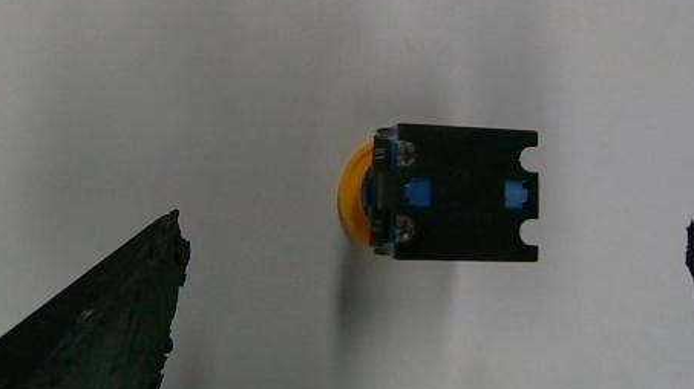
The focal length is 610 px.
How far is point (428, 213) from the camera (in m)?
0.131
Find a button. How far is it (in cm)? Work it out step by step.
Location: (460, 192)
Endpoints: (437, 261), (439, 126)
Span in pixels = sqrt((439 - 437)**2 + (261 - 126)**2) = 135 px
True span ~ 2.9 cm
Distance = focal length * true span / span in pixels = 610 * 2.9 / 135 = 13.1 cm
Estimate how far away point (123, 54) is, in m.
0.197
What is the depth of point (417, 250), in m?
0.129
